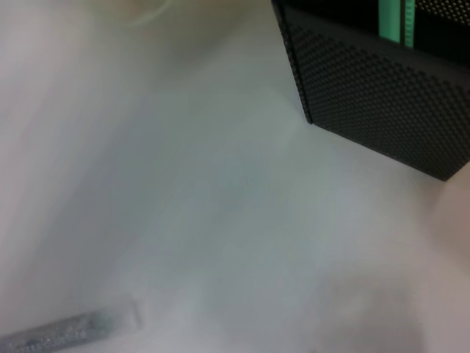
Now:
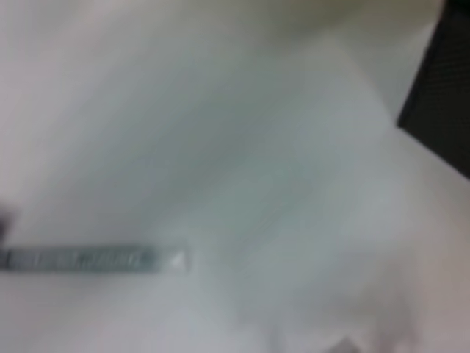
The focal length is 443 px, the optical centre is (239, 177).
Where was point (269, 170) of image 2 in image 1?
[196, 200]
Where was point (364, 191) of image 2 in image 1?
[293, 196]
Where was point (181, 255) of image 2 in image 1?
[130, 312]
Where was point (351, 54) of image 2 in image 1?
[246, 64]
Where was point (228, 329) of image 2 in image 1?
out of view
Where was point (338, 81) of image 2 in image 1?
[240, 94]
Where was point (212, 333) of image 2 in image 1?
out of view
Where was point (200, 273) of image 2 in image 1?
[153, 325]
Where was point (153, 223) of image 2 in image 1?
[94, 287]
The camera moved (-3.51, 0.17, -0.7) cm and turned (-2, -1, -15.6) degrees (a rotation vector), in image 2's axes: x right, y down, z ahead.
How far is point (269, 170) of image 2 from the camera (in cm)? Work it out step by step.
In image 1: (196, 200)
Lens distortion: small
Without the rotation = (196, 200) rotated by (2, 1, 15.6) degrees = (201, 173)
Shift in x = 201 − 269 = -68 px
Pixels from centre = 201 − 239 = -38 px
Depth = (focal length × move right − pixels from centre × move ahead) ÷ shift = (443 × (-3.51) − (-38) × (-0.7)) ÷ (-68) = (-1554.93 − 26.6) ÷ (-68) = -1581.53 ÷ (-68) = 23.3 cm
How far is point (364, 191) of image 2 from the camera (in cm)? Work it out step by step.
In image 1: (293, 196)
Lens distortion: small
Without the rotation = (293, 196) rotated by (2, 1, 15.6) degrees = (296, 196)
Shift in x = 296 − 364 = -68 px
Pixels from centre = 296 − 239 = 57 px
Depth = (focal length × move right − pixels from centre × move ahead) ÷ shift = (443 × (-3.51) − 57 × (-0.7)) ÷ (-68) = (-1554.93 − (-39.9)) ÷ (-68) = -1515.03 ÷ (-68) = 22.3 cm
